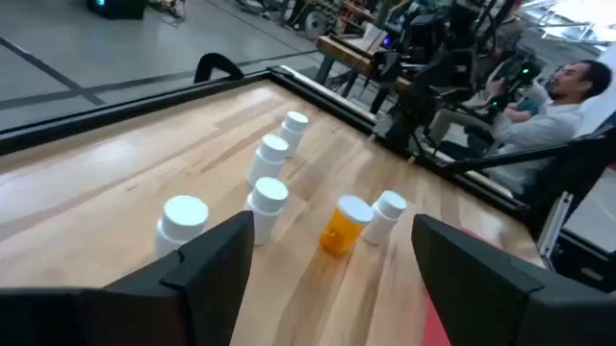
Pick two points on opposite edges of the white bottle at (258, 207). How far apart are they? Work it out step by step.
Actual size ~ 3.5 cm
Opposite edges: (247, 202), (277, 217)
Size in the image = sqrt((277 - 247)**2 + (217 - 202)**2) = 34 px
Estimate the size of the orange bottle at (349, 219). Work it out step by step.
Actual size ~ 7.8 cm
Opposite edges: (332, 254), (360, 199)
Size in the image = sqrt((360 - 332)**2 + (254 - 199)**2) = 62 px
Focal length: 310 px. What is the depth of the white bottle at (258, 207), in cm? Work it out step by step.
Depth = focal length * actual size / size in the image = 310 * 3.5 / 34 = 31.9 cm
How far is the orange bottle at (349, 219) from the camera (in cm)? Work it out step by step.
Depth = focal length * actual size / size in the image = 310 * 7.8 / 62 = 39.0 cm
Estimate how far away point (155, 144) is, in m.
0.418
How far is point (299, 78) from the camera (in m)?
0.849
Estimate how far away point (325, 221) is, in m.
0.436
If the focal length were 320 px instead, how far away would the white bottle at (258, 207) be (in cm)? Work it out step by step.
Depth = focal length * actual size / size in the image = 320 * 3.5 / 34 = 32.9 cm
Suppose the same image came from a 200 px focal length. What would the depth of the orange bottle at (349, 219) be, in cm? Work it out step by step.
Depth = focal length * actual size / size in the image = 200 * 7.8 / 62 = 25.2 cm
